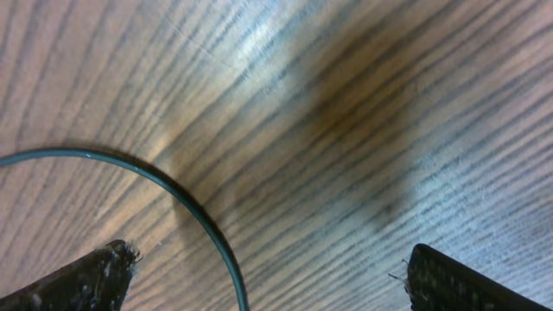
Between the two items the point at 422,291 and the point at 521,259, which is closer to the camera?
the point at 422,291

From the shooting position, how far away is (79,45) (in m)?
0.11

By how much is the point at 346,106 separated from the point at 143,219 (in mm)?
104

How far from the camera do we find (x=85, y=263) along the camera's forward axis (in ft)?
0.24

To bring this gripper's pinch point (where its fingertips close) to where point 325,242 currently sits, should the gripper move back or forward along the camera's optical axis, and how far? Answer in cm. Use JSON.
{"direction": "forward", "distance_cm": 2.5}

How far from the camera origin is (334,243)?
11.9cm

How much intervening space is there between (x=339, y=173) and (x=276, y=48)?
0.167ft

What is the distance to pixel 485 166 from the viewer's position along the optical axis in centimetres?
9.8

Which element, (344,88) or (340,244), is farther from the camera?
(340,244)

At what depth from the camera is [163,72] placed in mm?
104

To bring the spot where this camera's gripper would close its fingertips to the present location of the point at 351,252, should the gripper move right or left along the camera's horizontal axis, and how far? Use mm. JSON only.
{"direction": "right", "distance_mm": 33}

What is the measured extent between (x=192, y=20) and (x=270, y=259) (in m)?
0.10

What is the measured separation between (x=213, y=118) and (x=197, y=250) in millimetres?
65

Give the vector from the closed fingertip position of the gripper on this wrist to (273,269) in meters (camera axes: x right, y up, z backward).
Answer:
(0.000, -0.019, -0.035)

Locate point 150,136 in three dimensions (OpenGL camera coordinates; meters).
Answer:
(-0.051, 0.007, -0.115)

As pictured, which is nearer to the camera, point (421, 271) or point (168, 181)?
point (421, 271)

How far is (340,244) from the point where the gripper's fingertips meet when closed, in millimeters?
37

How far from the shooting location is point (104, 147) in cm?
12.0

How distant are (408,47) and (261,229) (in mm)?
89

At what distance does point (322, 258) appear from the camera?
4.84 inches

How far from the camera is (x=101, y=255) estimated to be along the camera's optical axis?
3.13 inches

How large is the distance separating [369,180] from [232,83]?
2.47 inches

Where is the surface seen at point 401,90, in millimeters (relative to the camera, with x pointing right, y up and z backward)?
(43, 21, -93)

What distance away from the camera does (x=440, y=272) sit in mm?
79

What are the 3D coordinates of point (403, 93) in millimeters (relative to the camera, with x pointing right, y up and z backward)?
(43, 20, -94)
